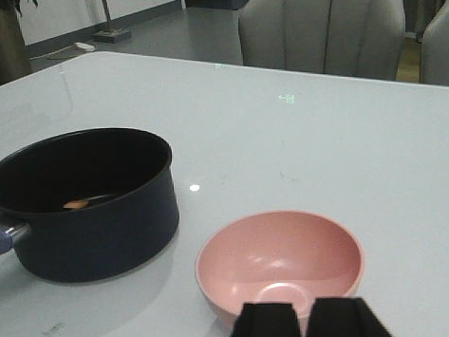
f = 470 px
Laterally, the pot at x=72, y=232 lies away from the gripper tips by 7 in to the left.
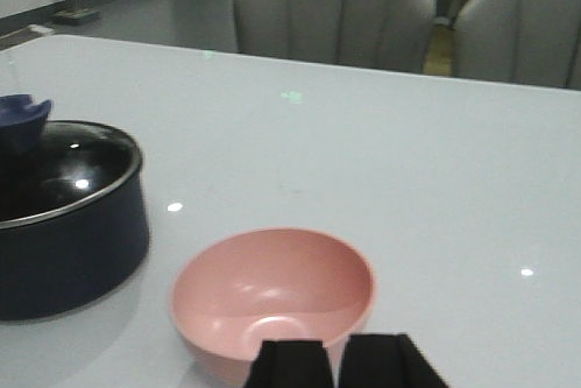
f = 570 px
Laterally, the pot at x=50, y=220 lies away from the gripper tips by 7 in to the left.
